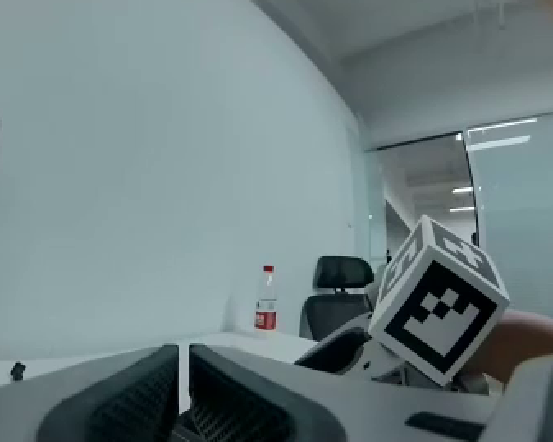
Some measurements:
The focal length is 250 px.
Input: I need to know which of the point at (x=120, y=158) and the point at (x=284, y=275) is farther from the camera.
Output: point at (x=284, y=275)
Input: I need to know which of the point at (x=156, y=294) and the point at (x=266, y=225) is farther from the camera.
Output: point at (x=266, y=225)
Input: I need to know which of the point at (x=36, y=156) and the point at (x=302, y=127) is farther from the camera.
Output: point at (x=302, y=127)
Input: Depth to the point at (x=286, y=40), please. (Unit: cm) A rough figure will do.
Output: 141
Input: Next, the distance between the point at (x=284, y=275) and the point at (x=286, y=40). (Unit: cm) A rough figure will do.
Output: 138
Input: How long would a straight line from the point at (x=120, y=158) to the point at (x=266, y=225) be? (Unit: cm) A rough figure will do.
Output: 61
